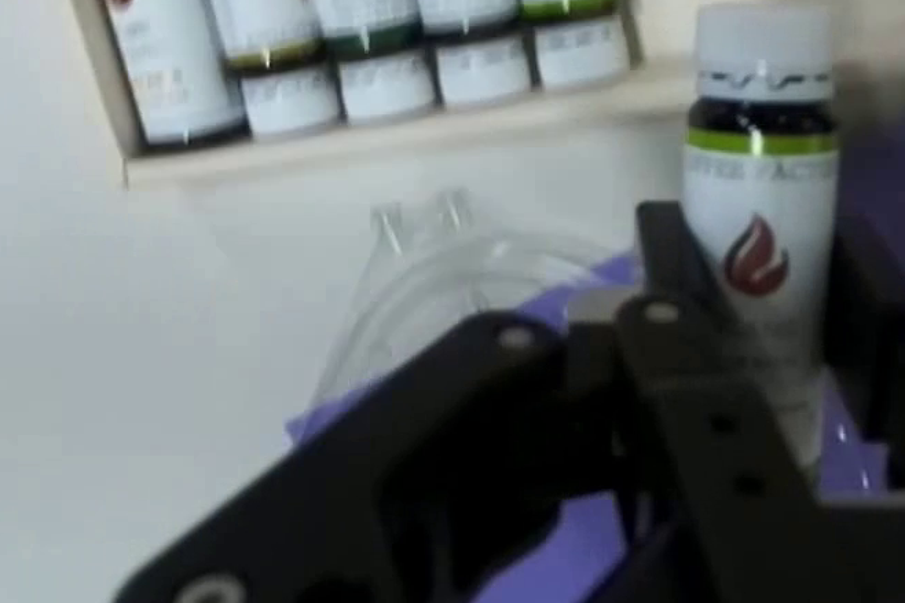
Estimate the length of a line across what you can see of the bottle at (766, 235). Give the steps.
Real size ≈ 2.2 cm
Endpoints: (693, 232), (832, 239)
Size in pixels = √((832 − 693)² + (239 − 232)²) = 139 px
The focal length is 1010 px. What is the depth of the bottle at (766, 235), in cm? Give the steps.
Distance from the camera = focal length × real size / size in pixels = 1010 × 2.2 / 139 = 16.0 cm
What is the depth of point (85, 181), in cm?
27.0
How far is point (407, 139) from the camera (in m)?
0.24
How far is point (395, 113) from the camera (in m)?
0.24
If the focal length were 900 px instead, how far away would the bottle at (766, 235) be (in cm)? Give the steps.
Distance from the camera = focal length × real size / size in pixels = 900 × 2.2 / 139 = 14.2 cm
